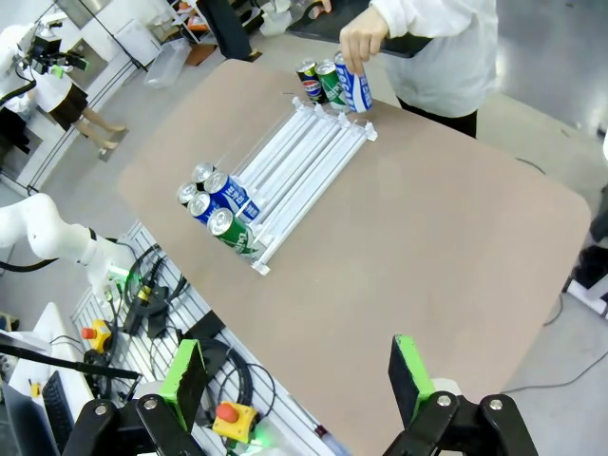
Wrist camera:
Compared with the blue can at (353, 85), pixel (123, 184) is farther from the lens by 38 cm.
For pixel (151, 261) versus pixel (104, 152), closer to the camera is pixel (151, 261).
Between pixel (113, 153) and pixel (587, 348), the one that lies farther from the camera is pixel (113, 153).
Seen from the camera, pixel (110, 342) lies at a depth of 92 cm.
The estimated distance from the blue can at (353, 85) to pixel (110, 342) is 98 cm.
